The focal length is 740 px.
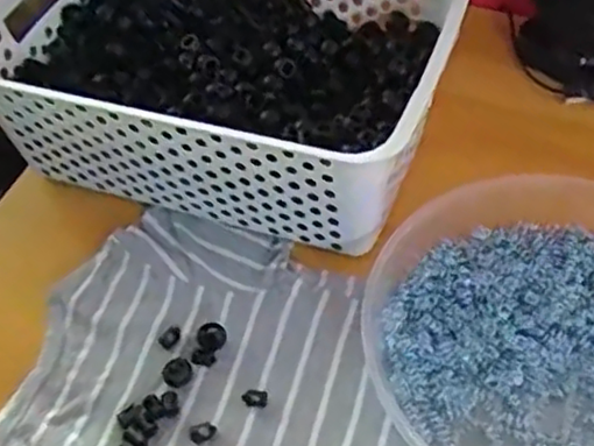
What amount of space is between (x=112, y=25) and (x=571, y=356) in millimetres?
411

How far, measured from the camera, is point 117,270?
0.51 metres

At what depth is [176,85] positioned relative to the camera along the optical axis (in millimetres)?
548

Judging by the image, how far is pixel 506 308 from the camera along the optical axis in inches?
17.67

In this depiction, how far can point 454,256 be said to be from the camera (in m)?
0.47

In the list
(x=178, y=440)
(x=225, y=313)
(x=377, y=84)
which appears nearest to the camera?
(x=178, y=440)

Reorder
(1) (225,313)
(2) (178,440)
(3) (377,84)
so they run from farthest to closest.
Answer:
(3) (377,84), (1) (225,313), (2) (178,440)

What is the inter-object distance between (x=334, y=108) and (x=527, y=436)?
0.26 metres

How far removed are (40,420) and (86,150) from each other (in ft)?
0.58

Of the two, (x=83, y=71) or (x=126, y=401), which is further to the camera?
(x=83, y=71)

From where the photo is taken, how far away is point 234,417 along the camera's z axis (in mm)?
439

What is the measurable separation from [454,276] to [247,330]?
0.14 metres

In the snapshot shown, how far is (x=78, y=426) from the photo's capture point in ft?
1.46

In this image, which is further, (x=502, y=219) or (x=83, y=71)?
(x=83, y=71)

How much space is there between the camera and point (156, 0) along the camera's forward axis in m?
0.58

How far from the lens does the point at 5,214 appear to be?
0.55 m

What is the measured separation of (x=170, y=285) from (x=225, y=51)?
0.18 m

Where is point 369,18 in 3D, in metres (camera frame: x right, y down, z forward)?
(0.056, -0.157, 0.570)

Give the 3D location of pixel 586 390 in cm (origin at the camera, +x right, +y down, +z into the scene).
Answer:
(16.8, 9.7, 42.2)

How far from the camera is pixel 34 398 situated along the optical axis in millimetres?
454

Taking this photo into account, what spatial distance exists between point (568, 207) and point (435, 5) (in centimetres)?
17.5

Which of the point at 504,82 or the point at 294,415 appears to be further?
the point at 504,82

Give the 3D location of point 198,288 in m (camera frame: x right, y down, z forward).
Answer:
(-0.065, 0.043, 0.494)
